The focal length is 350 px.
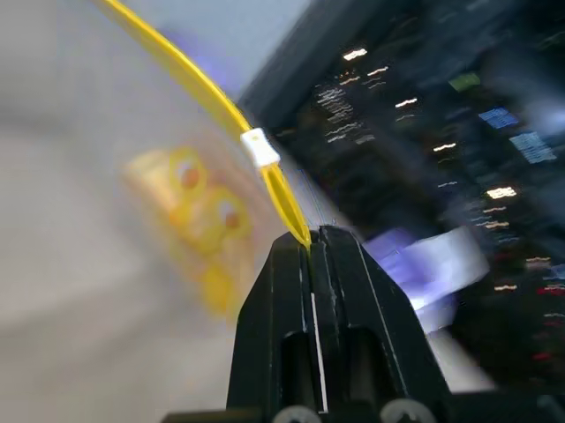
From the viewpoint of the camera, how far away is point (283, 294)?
0.069 metres

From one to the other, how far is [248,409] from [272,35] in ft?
2.611

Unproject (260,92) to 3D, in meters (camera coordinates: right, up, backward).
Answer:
(-0.042, 0.267, -0.765)

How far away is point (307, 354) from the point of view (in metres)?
0.062

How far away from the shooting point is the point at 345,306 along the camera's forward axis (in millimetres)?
65

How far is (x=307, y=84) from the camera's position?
0.818m

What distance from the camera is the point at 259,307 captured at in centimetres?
6.8

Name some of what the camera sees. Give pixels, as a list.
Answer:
- small white slider (259,147)

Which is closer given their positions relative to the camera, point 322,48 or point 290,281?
point 290,281

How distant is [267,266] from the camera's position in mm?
77

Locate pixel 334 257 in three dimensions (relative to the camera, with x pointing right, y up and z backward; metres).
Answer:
(0.012, -0.010, -0.077)

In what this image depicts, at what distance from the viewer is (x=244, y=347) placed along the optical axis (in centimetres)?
6.3

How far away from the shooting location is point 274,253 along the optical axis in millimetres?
80

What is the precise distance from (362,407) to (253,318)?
0.080 feet

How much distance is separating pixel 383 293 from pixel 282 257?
23 millimetres

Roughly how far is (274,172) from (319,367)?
0.140ft

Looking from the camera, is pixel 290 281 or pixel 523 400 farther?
pixel 290 281
